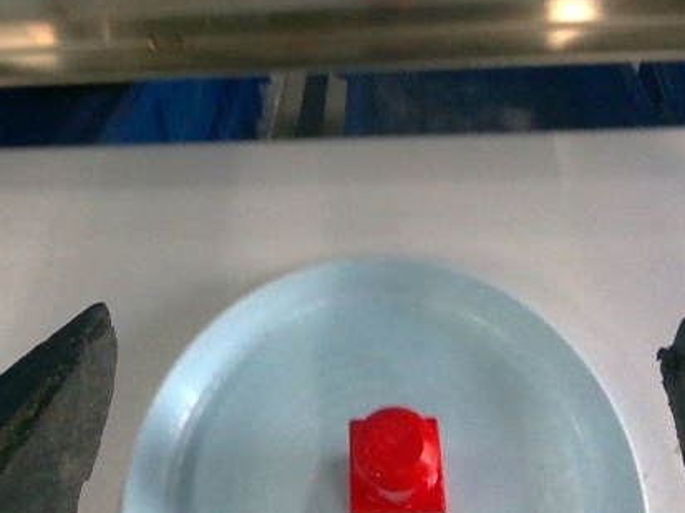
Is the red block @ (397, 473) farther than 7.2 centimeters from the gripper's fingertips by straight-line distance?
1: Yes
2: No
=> 1
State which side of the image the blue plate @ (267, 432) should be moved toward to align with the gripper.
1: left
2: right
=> 2
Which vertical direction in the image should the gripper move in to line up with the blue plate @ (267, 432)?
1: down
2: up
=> 1
